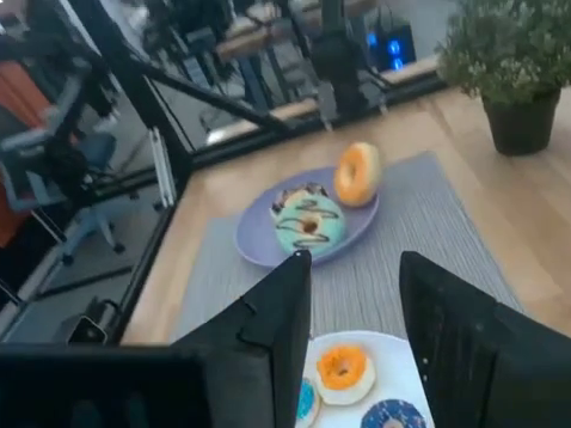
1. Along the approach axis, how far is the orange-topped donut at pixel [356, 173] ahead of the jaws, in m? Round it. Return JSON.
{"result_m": 0.39}
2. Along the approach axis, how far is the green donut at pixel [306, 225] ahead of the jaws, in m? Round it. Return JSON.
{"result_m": 0.33}
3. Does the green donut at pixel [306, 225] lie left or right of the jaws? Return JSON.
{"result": "left"}
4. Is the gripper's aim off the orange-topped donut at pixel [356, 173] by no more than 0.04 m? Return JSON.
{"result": false}
